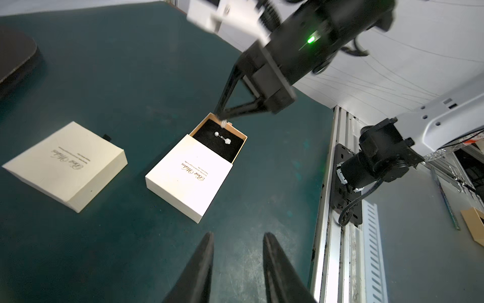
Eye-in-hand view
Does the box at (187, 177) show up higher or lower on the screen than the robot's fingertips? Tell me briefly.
The box at (187, 177) is higher in the 2D image.
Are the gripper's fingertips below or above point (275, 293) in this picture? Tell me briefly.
The gripper's fingertips appear above point (275, 293) in the picture.
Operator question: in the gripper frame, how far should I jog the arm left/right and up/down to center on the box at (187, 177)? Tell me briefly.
Go 7.3 centimetres to the left and 5.5 centimetres down.
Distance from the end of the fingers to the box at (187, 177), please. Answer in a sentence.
From the end effector fingertips to the box at (187, 177) it is 16.0 centimetres.
